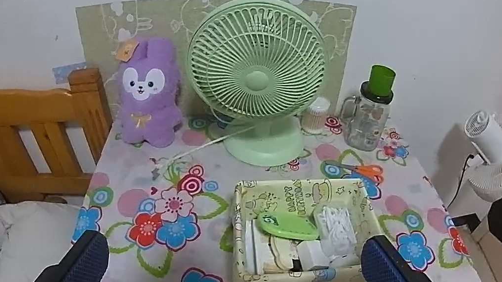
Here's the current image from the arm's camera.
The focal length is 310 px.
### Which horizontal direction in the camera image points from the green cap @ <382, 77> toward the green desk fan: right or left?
Left

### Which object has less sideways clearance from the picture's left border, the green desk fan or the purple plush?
The purple plush

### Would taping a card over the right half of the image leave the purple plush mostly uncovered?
Yes

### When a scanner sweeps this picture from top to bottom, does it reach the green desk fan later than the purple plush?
No

